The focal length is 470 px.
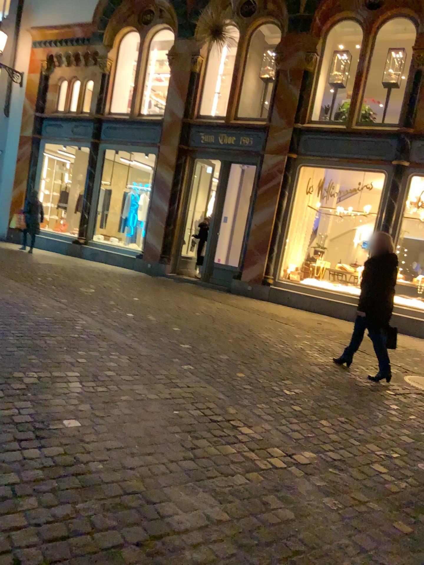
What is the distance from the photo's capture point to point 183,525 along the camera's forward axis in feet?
6.68

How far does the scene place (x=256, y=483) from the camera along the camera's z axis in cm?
251

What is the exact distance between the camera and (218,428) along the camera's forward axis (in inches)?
124

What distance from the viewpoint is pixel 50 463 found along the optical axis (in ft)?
7.57

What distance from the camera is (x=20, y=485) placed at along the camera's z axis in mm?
2084

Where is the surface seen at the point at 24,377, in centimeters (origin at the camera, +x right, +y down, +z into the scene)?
(-133, 72, 334)

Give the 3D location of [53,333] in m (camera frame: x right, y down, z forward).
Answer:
(-1.53, 0.55, 4.52)

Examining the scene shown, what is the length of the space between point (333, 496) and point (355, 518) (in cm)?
19

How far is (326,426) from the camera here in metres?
3.55

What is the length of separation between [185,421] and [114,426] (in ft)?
1.67

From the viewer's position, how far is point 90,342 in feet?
14.9

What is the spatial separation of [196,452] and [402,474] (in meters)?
1.33

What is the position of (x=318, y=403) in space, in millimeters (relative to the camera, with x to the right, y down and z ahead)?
(909, 1087, 3994)

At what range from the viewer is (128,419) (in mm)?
3008

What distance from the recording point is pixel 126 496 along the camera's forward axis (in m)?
2.16
